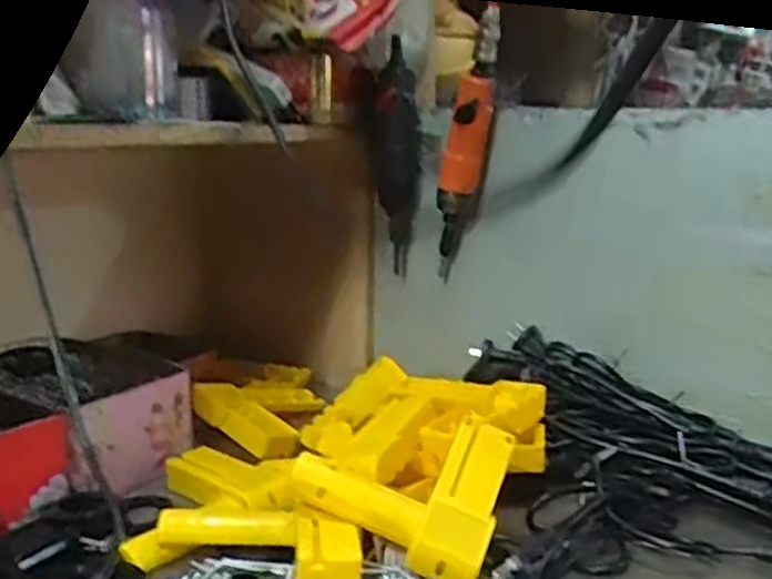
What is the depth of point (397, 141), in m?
0.847
